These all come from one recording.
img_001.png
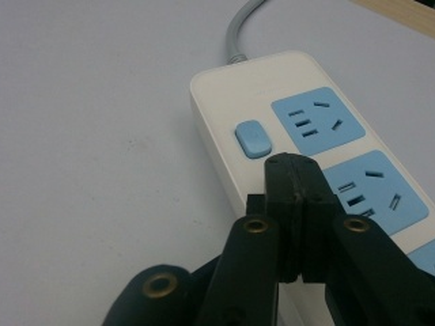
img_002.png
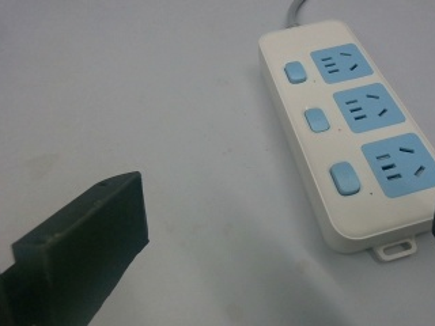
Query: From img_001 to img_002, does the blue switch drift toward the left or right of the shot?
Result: right
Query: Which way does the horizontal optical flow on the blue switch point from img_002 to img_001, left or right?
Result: left
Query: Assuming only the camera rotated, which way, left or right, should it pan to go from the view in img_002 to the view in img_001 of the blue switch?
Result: right
